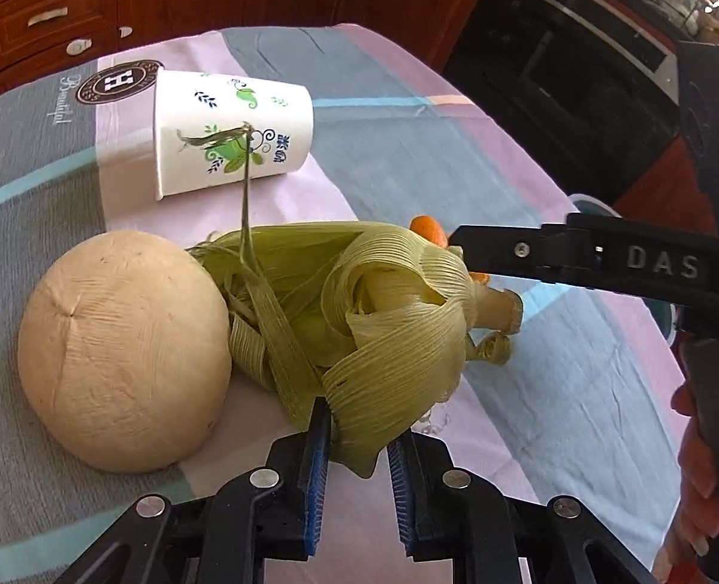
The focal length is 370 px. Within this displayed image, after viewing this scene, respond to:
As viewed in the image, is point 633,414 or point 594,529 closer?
point 594,529

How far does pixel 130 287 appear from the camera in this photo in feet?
0.342

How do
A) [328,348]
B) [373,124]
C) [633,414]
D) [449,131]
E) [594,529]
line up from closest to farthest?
1. [594,529]
2. [328,348]
3. [633,414]
4. [373,124]
5. [449,131]

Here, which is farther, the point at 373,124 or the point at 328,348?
the point at 373,124

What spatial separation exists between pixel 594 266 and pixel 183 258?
0.458ft

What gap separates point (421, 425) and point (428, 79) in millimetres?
361

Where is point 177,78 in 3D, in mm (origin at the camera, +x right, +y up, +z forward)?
(-86, 104, 139)

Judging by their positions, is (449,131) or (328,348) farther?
(449,131)

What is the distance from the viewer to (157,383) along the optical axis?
9.6cm

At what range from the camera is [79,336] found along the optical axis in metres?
0.090

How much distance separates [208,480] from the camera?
0.120 metres

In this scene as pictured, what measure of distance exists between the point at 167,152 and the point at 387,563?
0.202 metres

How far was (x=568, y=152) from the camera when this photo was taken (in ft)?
2.406

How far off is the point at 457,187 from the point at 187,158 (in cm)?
18.3

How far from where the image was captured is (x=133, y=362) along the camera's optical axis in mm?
94

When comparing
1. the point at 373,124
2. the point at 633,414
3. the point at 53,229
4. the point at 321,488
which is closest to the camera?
the point at 321,488

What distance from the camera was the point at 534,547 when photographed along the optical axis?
0.057 meters

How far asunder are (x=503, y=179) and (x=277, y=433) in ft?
0.850

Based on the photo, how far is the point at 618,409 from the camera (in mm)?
194

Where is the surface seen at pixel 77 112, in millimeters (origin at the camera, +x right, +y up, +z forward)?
(-223, 150, 204)

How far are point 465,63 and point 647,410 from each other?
0.990 meters

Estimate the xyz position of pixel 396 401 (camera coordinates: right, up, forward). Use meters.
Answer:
(0.010, -0.029, 0.095)

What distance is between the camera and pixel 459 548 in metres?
0.058
